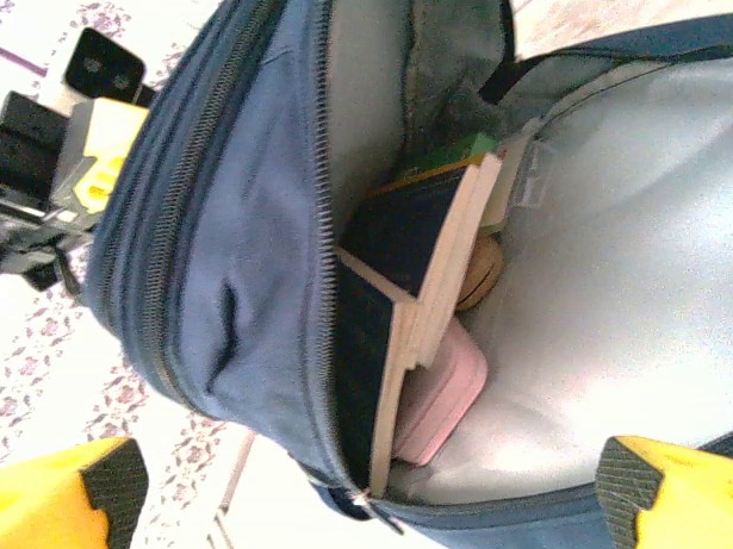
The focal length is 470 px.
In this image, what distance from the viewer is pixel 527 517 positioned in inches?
6.47

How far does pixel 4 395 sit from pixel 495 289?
2.283 feet

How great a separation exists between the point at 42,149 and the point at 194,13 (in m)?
0.663

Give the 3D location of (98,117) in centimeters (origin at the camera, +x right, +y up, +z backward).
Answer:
(-13.4, 7.9, -23.6)

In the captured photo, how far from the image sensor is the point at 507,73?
320 mm

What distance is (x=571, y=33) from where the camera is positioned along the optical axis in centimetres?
43.9

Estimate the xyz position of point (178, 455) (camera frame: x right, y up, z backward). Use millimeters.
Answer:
(-300, -289, -739)

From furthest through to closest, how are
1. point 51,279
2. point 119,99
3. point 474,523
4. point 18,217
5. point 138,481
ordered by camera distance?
point 51,279 > point 119,99 > point 18,217 > point 474,523 > point 138,481

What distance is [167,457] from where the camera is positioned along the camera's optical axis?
732 mm

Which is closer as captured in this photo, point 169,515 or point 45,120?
point 45,120

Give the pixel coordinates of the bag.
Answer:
(228, 289)

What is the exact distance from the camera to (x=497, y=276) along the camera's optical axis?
0.312 metres

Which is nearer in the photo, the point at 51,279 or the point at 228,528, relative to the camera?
the point at 51,279

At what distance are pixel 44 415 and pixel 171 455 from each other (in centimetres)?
18.7

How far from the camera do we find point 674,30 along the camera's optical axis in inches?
10.57

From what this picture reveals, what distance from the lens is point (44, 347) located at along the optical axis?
67.3 centimetres

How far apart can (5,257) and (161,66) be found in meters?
0.606

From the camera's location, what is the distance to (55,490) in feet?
0.230

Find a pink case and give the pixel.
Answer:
(448, 398)
